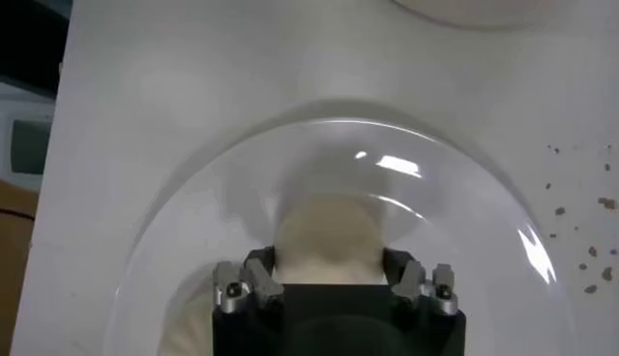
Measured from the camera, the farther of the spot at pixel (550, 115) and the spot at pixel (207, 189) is the spot at pixel (550, 115).
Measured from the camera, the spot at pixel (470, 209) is 23.9 cm away.
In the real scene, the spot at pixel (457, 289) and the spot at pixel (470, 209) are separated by 6.2 cm, point to point.
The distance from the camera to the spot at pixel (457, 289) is 24.0 cm.
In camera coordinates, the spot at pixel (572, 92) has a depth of 26.7 cm.
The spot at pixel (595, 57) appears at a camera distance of 27.2 cm.
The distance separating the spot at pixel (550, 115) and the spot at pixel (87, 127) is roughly 37.5 cm.
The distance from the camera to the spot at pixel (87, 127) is 24.2 cm.
